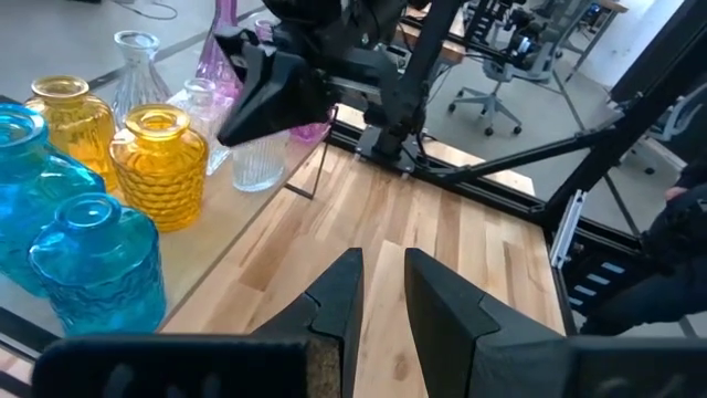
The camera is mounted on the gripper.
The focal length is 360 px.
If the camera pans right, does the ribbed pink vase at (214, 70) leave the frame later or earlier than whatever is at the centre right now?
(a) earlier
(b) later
a

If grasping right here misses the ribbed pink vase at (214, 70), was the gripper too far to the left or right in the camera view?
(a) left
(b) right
b

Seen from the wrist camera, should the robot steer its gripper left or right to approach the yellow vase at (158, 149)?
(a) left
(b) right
a

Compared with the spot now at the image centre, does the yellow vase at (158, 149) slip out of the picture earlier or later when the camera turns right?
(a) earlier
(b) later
a

